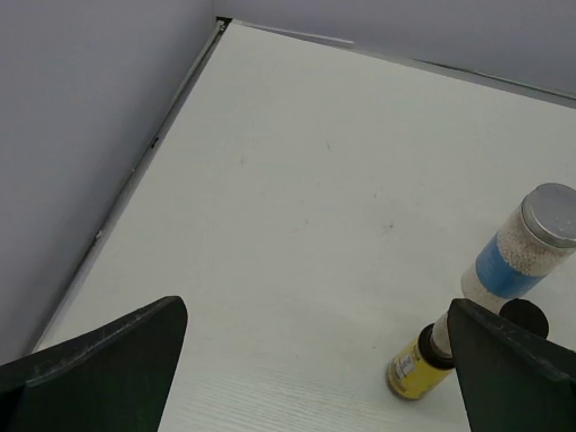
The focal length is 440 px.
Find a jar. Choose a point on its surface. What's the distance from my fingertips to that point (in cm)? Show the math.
Where the fingertips would meet: pixel (316, 307), depth ~ 14.9 cm
Jar: pixel (553, 221), depth ~ 34.0 cm
Ahead = object depth - fingertip depth = 34.0 - 14.9 = 19.1 cm
Right of the fingertips ~ 17.6 cm
Down from the fingertips ~ -4.4 cm
Straight-line distance = sqrt(ahead**2 + right**2 + down**2) = sqrt(19.1**2 + 17.6**2 + (-4.4)**2) = 26.3 cm
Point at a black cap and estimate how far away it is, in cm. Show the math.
Pixel: (525, 314)
Edge pixels: (504, 304), (548, 326)
Apparent size = sqrt((548 - 504)**2 + (326 - 304)**2) = 49 px
True size ~ 3.7 cm
Depth = focal length * true size / apparent size = 440 * 3.7 / 49 = 33.2 cm
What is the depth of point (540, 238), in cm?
34.4
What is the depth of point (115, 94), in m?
0.492
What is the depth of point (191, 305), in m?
0.432
